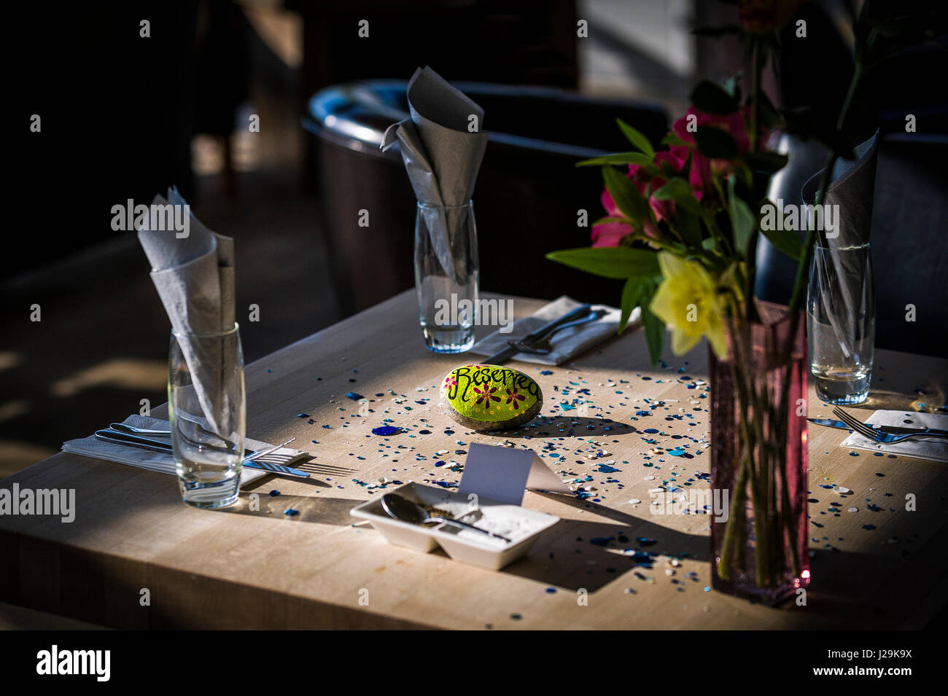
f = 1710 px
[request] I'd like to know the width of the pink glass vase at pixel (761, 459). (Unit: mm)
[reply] 62mm
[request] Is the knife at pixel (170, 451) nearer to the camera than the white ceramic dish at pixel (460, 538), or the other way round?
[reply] The white ceramic dish
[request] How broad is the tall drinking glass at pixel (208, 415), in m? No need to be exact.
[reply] 0.06m
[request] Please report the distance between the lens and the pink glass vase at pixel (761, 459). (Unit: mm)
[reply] 1152mm
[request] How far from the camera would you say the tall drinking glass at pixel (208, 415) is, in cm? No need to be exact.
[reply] 131cm
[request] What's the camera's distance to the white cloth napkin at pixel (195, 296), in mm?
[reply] 1271mm
